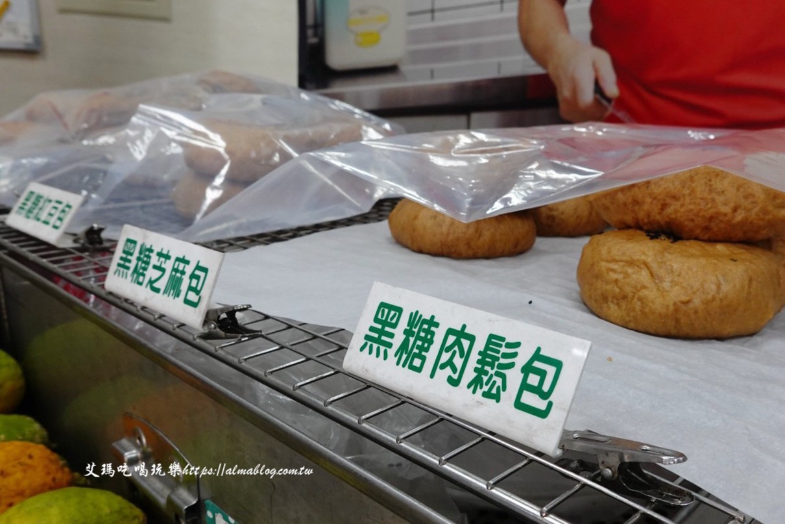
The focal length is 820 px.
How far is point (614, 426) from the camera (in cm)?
36.1
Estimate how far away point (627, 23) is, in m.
0.714
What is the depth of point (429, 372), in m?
0.349
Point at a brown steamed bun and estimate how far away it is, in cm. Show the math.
Location: (460, 233)
Opposite edges: (389, 227), (535, 238)
Size in the image = sqrt((535 - 389)^2 + (238 - 227)^2) = 146 px
Physical size ≈ 10.5 cm
Distance from the camera = focal length * physical size / size in the image = 820 * 10.5 / 146 = 59.0 cm
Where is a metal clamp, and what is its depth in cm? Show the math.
Location: (630, 463)
Opposite edges: (564, 432), (692, 497)
Size in the image = sqrt((692 - 564)^2 + (497 - 432)^2) = 144 px
Physical size ≈ 5.6 cm
Distance from the camera = focal length * physical size / size in the image = 820 * 5.6 / 144 = 31.9 cm
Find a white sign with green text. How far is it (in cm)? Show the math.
Location: (468, 364)
Opposite edges: (358, 324), (572, 397)
Size in the image = sqrt((572 - 358)^2 + (397 - 324)^2) = 226 px
Physical size ≈ 9.4 cm
Distance from the camera = focal length * physical size / size in the image = 820 * 9.4 / 226 = 34.1 cm
